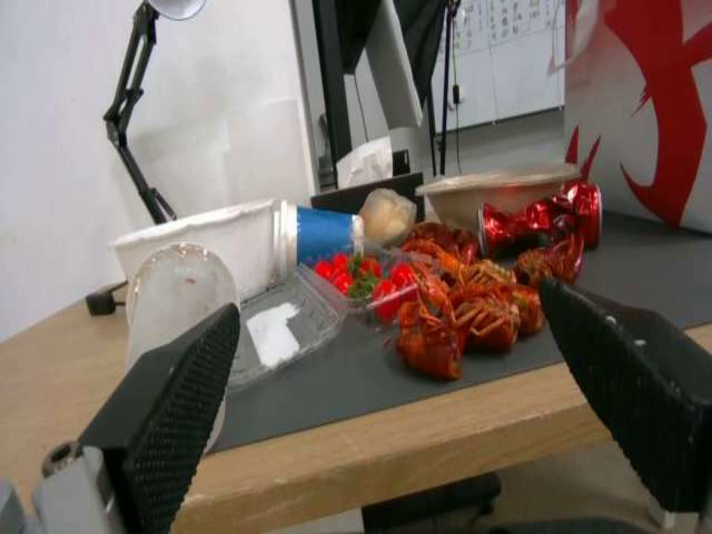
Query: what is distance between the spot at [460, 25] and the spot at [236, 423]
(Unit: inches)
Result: Close to 106.4 in.
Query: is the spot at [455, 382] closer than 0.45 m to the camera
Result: Yes
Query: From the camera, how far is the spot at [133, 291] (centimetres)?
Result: It's roughly 28.3 cm from the lens.
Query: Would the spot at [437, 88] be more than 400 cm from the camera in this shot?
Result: No
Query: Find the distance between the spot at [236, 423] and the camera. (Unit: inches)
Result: The depth is 9.4 in.
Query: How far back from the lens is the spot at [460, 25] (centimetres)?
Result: The spot at [460, 25] sits about 245.0 cm away.
